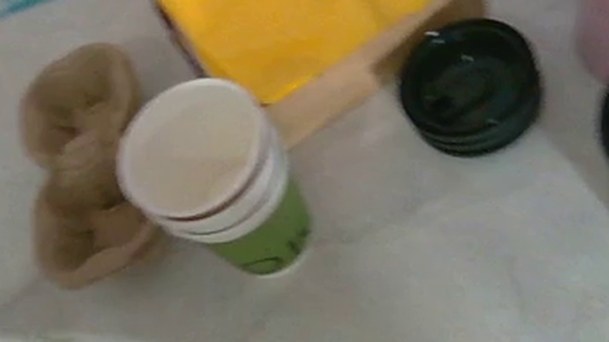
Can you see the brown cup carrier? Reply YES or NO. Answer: YES
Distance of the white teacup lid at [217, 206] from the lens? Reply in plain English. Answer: I can't tell, because I don't see any white teacup lid.
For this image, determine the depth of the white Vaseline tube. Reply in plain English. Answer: I'd need a view that shows the white Vaseline tube, and this one doesn't.
